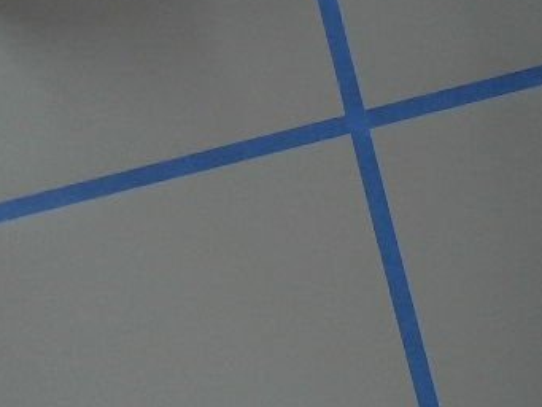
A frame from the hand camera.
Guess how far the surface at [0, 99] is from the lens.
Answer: 394 mm
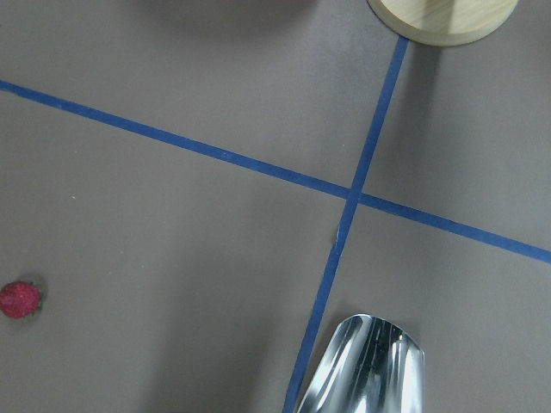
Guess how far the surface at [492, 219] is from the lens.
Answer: 345 mm
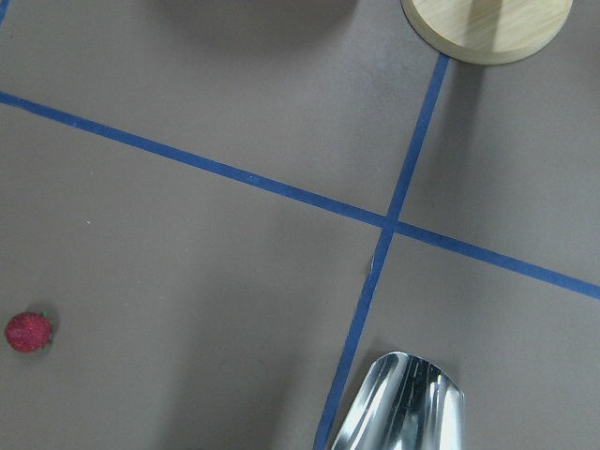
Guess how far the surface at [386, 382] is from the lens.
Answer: 324 mm
